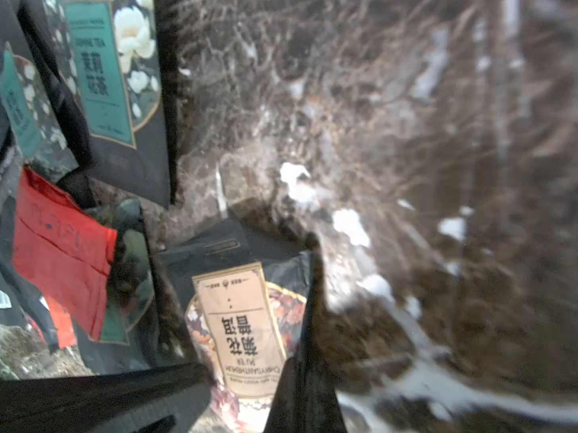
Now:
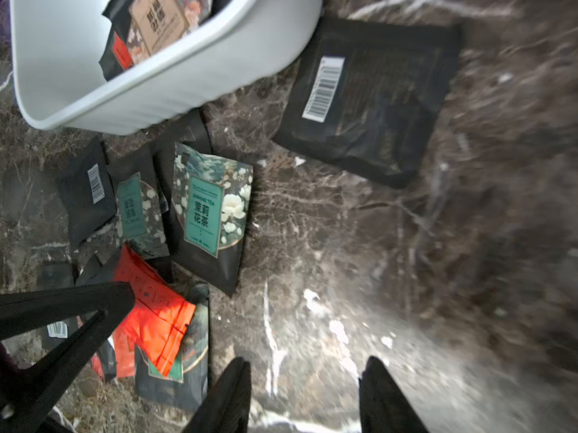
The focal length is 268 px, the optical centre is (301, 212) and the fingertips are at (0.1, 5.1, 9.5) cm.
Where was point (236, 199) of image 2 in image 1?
[134, 17]
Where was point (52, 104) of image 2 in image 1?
out of view
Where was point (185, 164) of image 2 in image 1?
out of view
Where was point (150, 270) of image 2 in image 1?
[60, 195]
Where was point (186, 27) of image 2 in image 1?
out of view
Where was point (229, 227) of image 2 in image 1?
[138, 82]
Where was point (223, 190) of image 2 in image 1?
[110, 5]
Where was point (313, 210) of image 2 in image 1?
out of view
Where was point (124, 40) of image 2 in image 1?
out of view
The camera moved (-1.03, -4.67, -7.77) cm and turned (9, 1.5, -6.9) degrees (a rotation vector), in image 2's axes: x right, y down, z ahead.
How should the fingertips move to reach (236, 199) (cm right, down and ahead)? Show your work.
In image 1: (134, 17)
Lens distortion: small
Without the rotation = (134, 17) rotated by (-9, -1.5, 6.9) degrees = (161, 56)
Parallax in y = 56 − 199 = -143 px
Pixels from centre = 56 − 212 = -156 px
Depth = (focal length × move down − pixels from centre × move ahead) ÷ parallax = (268 × (-4.67) − (-156) × (-7.77)) ÷ (-143) = (-1251.56 − 1212.12) ÷ (-143) = -2463.68 ÷ (-143) = 17.2 cm
Right of the camera = (x − centre x) × depth ÷ focal length = (236 − 301) × 17.2 ÷ 268 = -4.2 cm
Down from the camera = (y − centre y) × depth ÷ focal length = (199 − 212) × 17.2 ÷ 268 = -0.8 cm
From the fingertips = (right, down, depth) − fingertips = (-4.2, -0.8, 17.2) − (0.1, 5.1, 9.5) = (-4.3, -5.9, 7.7) cm
Is that point where the fingertips would close? no
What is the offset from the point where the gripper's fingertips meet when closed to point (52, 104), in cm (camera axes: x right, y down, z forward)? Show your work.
In image 1: out of view, so can't triangulate
Depth ≈ 21.0 cm
Right of the camera ≈ -19.5 cm
Down from the camera ≈ -7.9 cm
From the fingertips = (right, down, depth) − fingertips = (-19.5, -7.9, 21.0) − (0.1, 5.1, 9.5) = (-19.6, -13.0, 11.5) cm
Is that point where the fingertips would close? no
